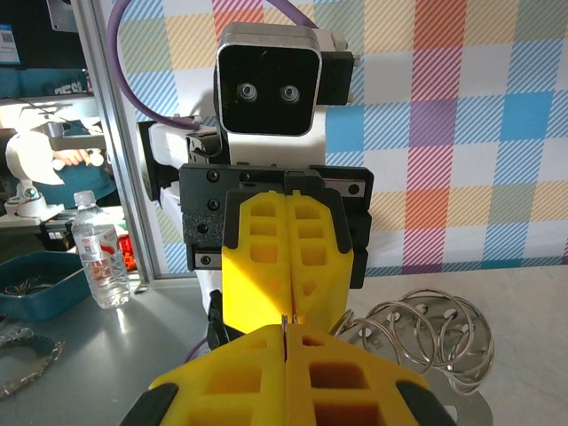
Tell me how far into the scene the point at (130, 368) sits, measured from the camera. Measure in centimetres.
52.2 centimetres

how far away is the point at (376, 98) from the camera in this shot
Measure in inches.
25.4 inches

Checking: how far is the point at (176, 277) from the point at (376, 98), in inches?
22.0 inches

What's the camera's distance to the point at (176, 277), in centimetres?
77.5 centimetres

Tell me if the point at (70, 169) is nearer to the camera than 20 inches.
no

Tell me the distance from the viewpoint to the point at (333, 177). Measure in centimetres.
18.9 centimetres

